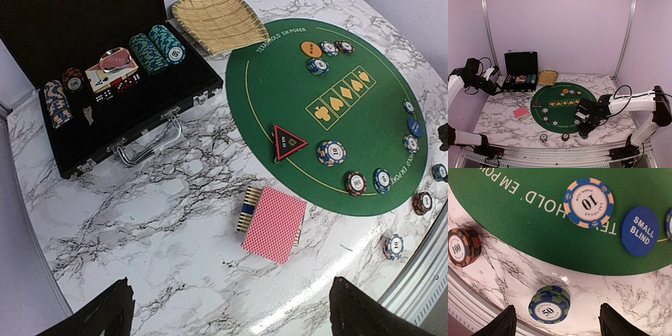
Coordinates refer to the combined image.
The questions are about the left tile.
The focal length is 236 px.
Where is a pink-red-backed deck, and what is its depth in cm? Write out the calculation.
Position in the image: (274, 224)
Endpoints: (263, 258), (288, 194)
Size in pixels = sqrt((288 - 263)^2 + (258 - 194)^2) = 69 px
True size ≈ 9.0 cm
Depth = focal length * true size / size in pixels = 236 * 9.0 / 69 = 30.8 cm
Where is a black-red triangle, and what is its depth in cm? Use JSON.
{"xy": [287, 142], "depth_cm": 36.2}
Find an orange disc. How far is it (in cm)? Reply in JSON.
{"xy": [311, 49], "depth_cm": 44.9}
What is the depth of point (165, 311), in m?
0.284
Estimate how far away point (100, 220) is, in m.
0.313
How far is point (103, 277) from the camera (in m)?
0.289
